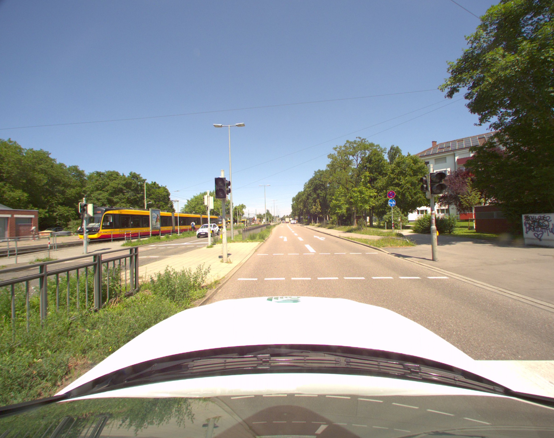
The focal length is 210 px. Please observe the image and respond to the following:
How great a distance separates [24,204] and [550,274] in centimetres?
7430

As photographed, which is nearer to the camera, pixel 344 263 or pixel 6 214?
pixel 344 263

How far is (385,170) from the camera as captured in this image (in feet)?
117

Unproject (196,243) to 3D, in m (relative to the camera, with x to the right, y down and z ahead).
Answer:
(-6.62, 1.99, 16.29)

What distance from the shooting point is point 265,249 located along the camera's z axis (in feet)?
36.4

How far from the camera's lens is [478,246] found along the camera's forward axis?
9.39 m

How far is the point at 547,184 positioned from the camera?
9.41m

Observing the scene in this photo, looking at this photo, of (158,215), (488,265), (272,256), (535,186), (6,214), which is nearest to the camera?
(488,265)

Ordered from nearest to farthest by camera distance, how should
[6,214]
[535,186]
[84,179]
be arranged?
[535,186] → [6,214] → [84,179]

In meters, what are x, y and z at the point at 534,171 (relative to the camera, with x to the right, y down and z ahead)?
(11.74, -2.13, 9.61)

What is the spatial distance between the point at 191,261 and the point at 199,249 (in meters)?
4.36

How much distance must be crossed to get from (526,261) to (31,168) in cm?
7368

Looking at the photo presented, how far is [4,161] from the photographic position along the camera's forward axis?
1642 inches

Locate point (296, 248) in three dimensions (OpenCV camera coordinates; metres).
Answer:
(0.81, 1.62, 11.12)

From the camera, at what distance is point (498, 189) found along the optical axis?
37.5 feet

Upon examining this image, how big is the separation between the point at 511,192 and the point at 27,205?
7724 centimetres

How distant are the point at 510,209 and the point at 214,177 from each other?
49.7 feet

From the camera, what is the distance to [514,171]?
10350 mm

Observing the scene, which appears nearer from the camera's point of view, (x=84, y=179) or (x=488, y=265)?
(x=488, y=265)

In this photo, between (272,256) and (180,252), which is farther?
(180,252)

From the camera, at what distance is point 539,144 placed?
10770 millimetres

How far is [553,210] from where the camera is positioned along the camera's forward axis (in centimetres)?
976

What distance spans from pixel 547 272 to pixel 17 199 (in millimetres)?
70401
